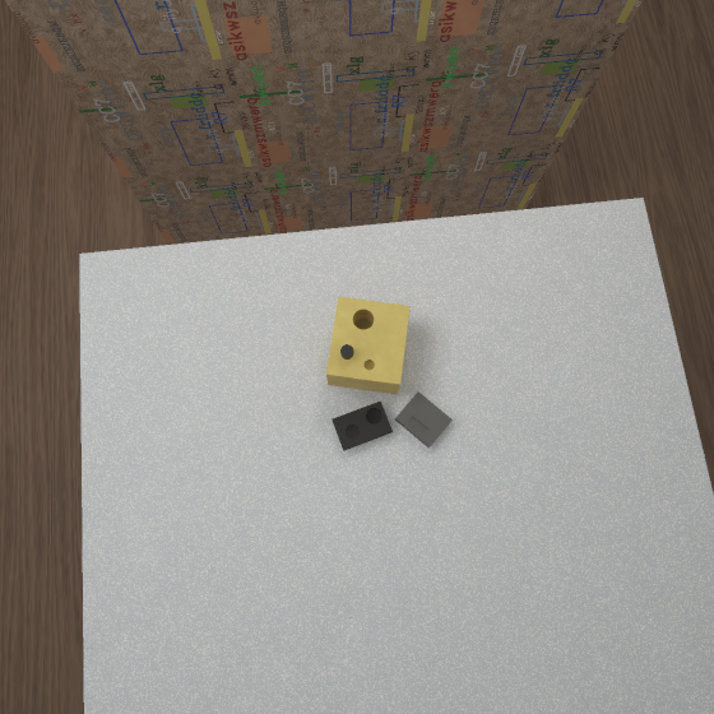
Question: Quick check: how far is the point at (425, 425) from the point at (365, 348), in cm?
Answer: ~15.3 cm

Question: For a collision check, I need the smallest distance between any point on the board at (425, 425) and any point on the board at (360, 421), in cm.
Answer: ~1.1 cm

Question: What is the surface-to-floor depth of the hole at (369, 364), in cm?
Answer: ~1.2 cm

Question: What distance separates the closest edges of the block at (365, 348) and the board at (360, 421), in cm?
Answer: ~1.6 cm

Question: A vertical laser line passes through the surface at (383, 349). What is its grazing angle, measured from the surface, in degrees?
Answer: ~90 degrees

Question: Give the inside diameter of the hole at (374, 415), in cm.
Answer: ~2.5 cm

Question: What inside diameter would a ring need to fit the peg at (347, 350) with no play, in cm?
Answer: ~1.9 cm

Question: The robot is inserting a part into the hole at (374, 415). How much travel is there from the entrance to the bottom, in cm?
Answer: ~1.2 cm

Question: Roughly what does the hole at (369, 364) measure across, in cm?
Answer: ~1.6 cm

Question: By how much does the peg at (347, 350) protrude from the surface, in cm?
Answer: ~1.5 cm

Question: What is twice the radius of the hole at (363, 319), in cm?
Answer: ~3.2 cm

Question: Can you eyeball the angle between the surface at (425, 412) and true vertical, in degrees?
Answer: ~90 degrees

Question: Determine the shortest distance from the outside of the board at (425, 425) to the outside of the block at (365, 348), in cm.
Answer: ~2.3 cm

